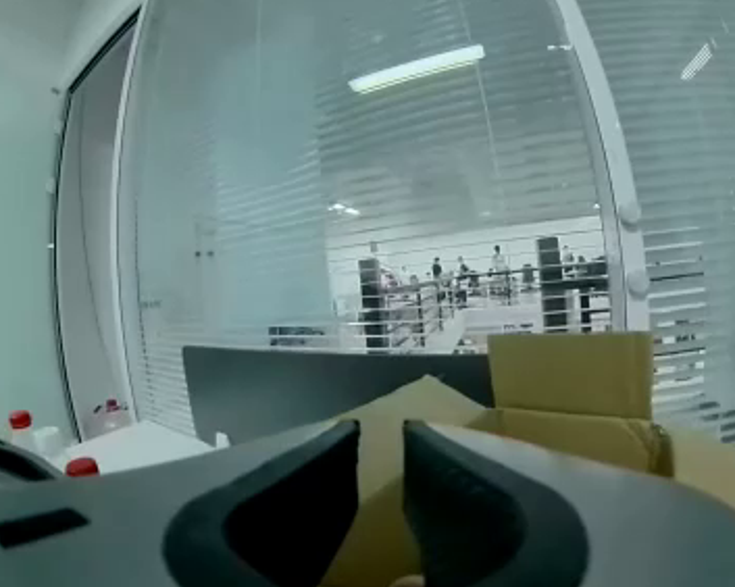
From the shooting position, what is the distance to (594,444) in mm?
263

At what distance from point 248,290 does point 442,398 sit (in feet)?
1.62

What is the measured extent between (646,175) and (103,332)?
2.53 metres

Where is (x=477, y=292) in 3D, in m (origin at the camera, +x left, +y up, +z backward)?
(-0.174, 0.000, -0.479)

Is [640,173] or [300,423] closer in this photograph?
[640,173]

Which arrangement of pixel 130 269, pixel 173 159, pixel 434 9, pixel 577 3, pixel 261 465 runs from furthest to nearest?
pixel 130 269
pixel 173 159
pixel 434 9
pixel 577 3
pixel 261 465

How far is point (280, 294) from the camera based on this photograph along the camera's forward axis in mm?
649

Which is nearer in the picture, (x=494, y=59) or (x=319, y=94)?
(x=494, y=59)

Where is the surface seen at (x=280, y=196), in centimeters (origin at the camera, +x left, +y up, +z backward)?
(18.4, 20.1, -62.4)

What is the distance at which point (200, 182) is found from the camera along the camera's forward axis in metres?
0.72

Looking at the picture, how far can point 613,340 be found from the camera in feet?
0.80

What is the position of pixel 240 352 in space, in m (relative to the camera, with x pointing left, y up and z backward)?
(0.255, -0.121, -0.606)

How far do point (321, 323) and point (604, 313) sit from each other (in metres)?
0.49

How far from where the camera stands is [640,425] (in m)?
0.23

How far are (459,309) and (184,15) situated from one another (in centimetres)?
122.9

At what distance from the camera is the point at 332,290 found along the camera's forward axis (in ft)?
1.96

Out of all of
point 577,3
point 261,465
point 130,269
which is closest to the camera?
point 261,465

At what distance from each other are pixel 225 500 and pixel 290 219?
0.61m

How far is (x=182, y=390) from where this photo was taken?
2.604 ft

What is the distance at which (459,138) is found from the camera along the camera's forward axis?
0.46 metres

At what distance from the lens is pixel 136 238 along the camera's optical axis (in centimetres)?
85.4

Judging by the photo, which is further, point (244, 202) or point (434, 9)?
point (244, 202)

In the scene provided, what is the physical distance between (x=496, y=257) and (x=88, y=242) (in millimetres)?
2321
